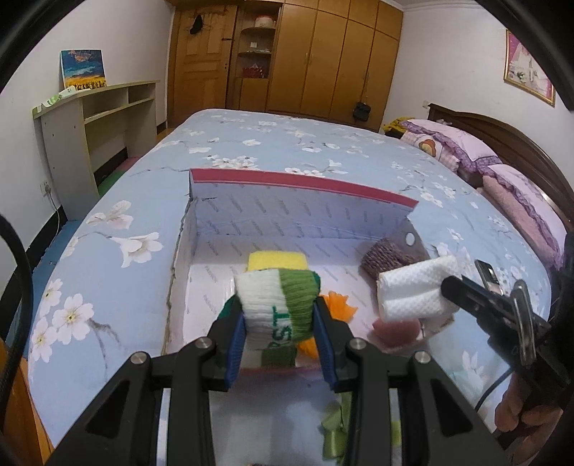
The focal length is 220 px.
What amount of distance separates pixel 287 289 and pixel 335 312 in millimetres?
105

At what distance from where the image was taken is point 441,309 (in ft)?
0.44

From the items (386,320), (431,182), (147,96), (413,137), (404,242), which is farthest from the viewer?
(147,96)

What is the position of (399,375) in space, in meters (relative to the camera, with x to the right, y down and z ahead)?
(0.043, 0.046, 0.059)

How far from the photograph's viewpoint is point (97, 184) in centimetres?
130.0

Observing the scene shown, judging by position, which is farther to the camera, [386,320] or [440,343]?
[440,343]

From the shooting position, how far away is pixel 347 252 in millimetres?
279

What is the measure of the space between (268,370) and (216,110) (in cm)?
132.5

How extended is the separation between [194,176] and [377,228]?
0.24 metres

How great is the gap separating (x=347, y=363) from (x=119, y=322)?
20.3 centimetres

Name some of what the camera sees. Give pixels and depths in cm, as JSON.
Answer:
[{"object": "bed", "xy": [323, 143], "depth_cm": 71.9}, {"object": "pink-rimmed box", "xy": [301, 181], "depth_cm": 21.8}]

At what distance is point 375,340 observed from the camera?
197 millimetres

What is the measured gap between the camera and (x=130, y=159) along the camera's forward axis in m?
1.69

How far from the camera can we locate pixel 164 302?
0.622 ft

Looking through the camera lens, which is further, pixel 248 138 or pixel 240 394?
pixel 248 138

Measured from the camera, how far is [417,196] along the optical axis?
0.52m

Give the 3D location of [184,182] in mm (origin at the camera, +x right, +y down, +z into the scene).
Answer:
(-166, -112, 358)

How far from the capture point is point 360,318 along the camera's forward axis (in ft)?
0.70
